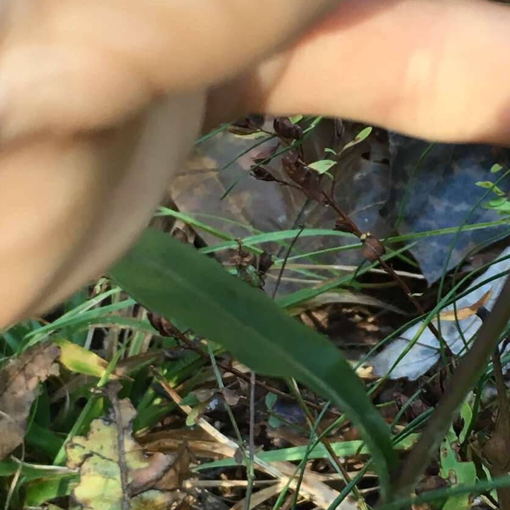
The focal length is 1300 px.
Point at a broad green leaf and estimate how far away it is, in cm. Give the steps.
Location: (249, 329)
Endpoints: (131, 249), (392, 440)
Apparent size = √((392 - 131)² + (440 - 249)²) = 323 px
Physical size ≈ 5.3 cm
Distance = focal length · physical size / apparent size = 1300 · 5.3 / 323 = 21.3 cm
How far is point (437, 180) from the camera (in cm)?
39.4
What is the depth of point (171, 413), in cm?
35.1
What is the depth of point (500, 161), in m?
0.398
